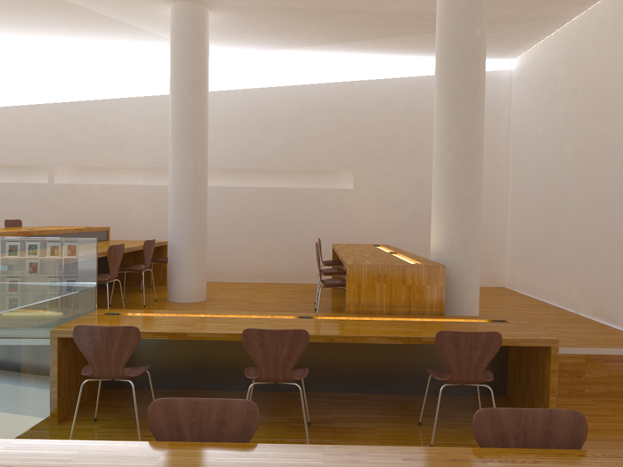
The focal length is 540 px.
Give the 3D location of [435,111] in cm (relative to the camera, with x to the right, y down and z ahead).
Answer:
(108, -106, 470)

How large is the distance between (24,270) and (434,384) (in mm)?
3229

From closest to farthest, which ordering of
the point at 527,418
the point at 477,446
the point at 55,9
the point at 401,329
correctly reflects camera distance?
1. the point at 527,418
2. the point at 477,446
3. the point at 401,329
4. the point at 55,9

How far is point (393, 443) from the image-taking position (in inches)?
126

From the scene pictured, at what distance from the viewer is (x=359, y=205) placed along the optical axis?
25.5 feet

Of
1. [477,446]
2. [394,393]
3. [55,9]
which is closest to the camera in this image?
[477,446]

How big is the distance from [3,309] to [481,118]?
13.5ft

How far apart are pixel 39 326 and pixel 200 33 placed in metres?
3.76

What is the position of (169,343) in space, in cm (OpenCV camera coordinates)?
(-108, 84, 411)

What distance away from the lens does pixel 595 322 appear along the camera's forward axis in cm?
518

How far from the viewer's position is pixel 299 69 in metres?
7.84

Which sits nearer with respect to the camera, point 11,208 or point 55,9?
point 55,9

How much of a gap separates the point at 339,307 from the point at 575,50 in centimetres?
377

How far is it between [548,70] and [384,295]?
4.08m

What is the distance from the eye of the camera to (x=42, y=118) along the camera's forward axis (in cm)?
775

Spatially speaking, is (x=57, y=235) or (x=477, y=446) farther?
(x=57, y=235)

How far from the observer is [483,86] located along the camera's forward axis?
4.59 meters

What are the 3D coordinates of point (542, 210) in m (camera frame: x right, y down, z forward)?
(2.82, -0.28, 6.57)

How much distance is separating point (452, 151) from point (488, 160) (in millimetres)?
3487

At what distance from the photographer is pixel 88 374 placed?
3.14 m

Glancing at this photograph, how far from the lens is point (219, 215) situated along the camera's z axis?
7782 mm

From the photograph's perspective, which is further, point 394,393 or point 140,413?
point 394,393

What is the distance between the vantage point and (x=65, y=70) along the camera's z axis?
785 cm
